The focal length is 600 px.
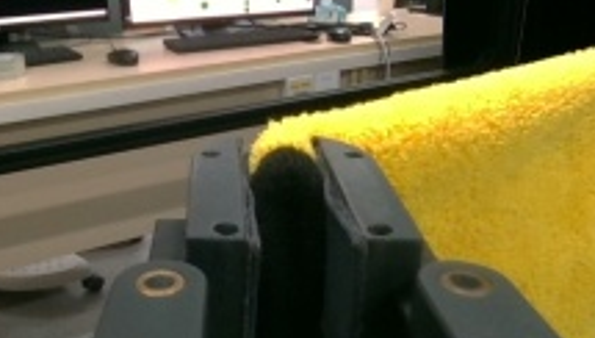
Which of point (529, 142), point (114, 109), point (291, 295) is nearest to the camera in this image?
point (291, 295)

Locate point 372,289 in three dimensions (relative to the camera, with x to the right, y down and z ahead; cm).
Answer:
(0.9, 1.5, 7.8)

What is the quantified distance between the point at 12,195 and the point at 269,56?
2.357 feet

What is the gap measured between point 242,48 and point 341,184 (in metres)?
1.57

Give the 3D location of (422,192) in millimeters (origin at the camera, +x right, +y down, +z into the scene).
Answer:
(25, 5, 130)

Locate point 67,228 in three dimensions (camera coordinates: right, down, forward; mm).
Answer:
(-546, 142, 1372)

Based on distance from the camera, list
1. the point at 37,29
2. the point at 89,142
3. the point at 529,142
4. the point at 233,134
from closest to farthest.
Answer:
the point at 529,142
the point at 89,142
the point at 233,134
the point at 37,29

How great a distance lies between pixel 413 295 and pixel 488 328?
0.01m

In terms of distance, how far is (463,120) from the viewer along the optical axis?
0.442 feet

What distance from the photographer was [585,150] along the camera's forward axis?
0.551 ft

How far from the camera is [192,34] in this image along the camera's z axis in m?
1.71

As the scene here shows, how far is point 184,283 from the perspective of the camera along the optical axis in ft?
0.23

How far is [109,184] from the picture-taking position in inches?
55.10

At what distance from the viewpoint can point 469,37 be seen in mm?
1509

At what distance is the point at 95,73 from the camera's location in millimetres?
1331

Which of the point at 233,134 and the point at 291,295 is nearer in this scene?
the point at 291,295

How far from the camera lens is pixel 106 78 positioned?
1.30 m

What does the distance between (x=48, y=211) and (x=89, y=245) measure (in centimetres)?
14.2

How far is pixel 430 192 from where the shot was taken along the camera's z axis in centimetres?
13.2

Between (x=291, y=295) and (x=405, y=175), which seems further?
(x=405, y=175)

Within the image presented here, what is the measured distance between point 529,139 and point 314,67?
4.821 ft

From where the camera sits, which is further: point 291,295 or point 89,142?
point 89,142

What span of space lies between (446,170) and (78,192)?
134.3 centimetres
